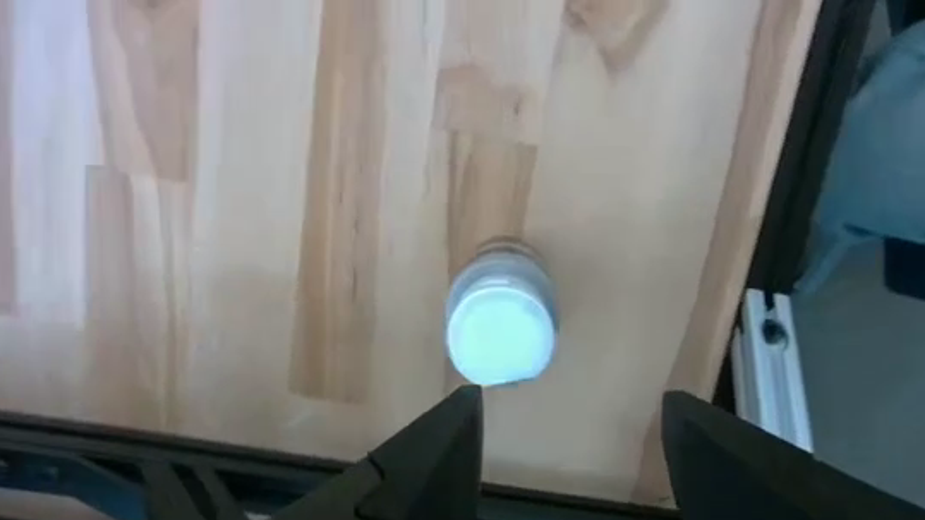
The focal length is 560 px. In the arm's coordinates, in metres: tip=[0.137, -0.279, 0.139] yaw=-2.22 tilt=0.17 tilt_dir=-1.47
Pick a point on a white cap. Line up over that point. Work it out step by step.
White cap: pixel (501, 332)
Where the gripper would land: (548, 361)
Error right in the image ≈ -0.012 m
Error up in the image ≈ 0.007 m
Image right, in the arm's axes = (cos(yaw), sin(yaw)) = (cos(-2.22), sin(-2.22)) = (-0.605, -0.797)
Image up, in the arm's axes = (-sin(yaw), cos(yaw)) = (0.797, -0.605)
Move = error right × image right + error up × image up = -0.012 × (-0.605, -0.797) + 0.007 × (0.797, -0.605) = (0.013, 0.005) m
Target = tip + move = (0.137, -0.279) + (0.013, 0.005) = (0.150, -0.274) m
Distance to move = √(0.013² + 0.005²) = 0.014 m
Lined up before moving (within 0.02 m)? 0.014 < 0.02, so yes
